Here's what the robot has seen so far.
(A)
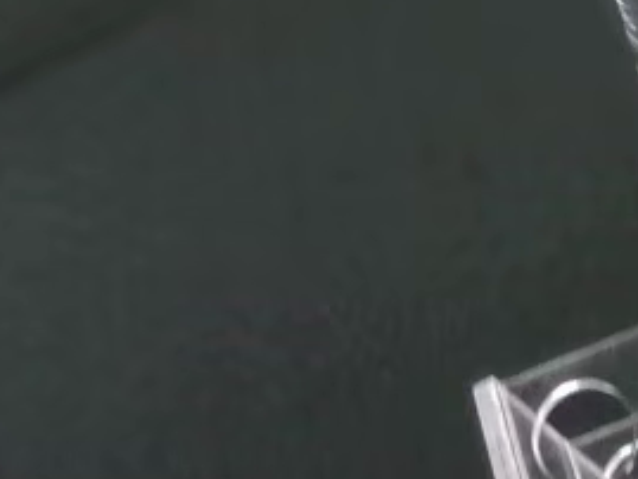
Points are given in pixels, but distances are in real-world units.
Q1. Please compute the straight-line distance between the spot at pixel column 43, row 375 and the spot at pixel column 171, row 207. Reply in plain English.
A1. Around 0.062 m, point to point.

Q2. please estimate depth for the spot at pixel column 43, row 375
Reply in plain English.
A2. The camera is 0.433 m from the spot at pixel column 43, row 375.

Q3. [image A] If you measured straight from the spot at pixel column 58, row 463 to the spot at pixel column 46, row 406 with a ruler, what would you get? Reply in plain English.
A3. It's about 0.019 m.

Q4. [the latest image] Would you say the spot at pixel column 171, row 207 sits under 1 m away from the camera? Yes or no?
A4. yes

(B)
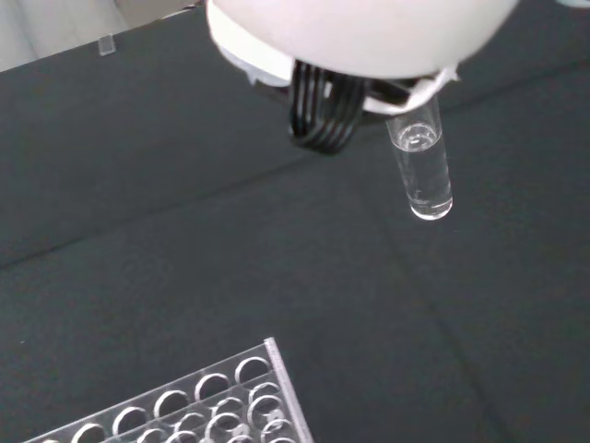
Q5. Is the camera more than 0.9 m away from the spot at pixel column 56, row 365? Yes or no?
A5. no

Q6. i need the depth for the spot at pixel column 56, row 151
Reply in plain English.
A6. It's about 0.587 m away.

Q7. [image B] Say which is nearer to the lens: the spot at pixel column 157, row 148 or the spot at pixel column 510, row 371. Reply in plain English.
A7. The spot at pixel column 510, row 371 is nearer.

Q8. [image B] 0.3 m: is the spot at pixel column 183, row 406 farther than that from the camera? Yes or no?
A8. yes

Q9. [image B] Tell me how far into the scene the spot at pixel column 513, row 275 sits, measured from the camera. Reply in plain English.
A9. Depth: 0.416 m.

